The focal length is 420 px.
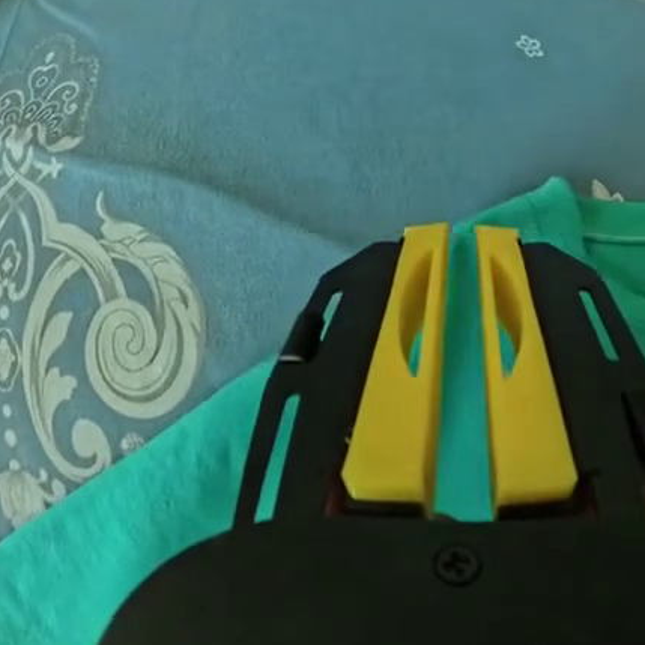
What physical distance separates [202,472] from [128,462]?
4.1 centimetres

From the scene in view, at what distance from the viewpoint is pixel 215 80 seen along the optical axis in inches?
10.38

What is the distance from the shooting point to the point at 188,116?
257 mm

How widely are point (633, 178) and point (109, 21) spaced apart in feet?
1.474

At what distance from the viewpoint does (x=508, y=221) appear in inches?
8.47

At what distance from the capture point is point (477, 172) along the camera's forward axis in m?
0.246

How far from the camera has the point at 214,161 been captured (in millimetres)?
250

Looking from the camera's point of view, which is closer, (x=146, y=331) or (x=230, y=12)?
(x=146, y=331)

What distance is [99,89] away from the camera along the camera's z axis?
0.265m

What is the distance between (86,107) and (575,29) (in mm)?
427

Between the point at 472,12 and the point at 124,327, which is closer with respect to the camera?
the point at 124,327

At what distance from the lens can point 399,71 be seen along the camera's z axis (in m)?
0.264

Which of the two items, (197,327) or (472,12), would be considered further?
(472,12)

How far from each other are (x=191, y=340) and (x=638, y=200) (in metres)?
0.317

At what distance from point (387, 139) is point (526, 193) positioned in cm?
10.0

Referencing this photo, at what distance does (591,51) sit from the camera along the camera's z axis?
0.276 metres

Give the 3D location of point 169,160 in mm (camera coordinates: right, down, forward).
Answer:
(-101, -95, 251)

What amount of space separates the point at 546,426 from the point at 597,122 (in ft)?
1.031

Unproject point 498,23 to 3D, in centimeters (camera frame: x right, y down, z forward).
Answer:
(13.7, -25.6, 27.9)

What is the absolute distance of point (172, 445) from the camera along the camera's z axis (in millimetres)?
200

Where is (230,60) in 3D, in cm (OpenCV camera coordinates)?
(-7.6, -17.9, 26.8)
